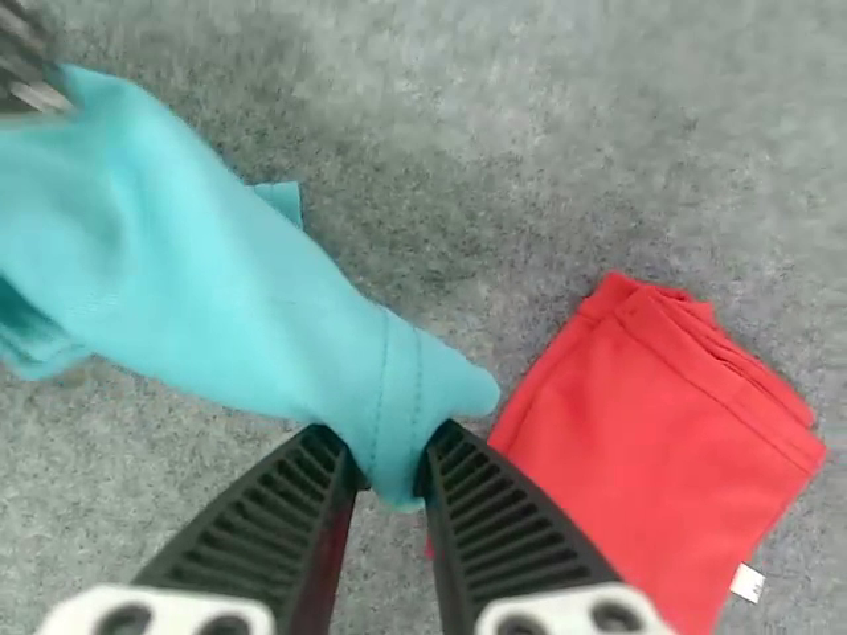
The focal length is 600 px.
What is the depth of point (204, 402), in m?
0.27
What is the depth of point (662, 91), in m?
0.31
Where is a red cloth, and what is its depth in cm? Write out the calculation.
Location: (666, 439)
Edges: (558, 333), (761, 536)
Apparent size = √((761 - 558)² + (536 - 333)²) = 287 px
Physical size ≈ 14.9 cm
Distance = focal length · physical size / apparent size = 600 · 14.9 / 287 = 31.1 cm
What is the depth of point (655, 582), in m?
0.30
